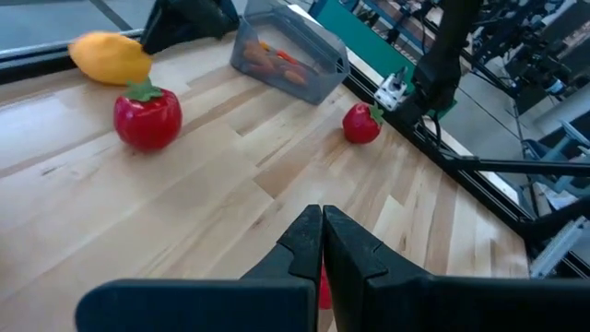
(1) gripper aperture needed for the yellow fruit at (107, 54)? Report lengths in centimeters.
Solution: 5.6 cm
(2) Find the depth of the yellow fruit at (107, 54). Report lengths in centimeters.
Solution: 31.5 cm
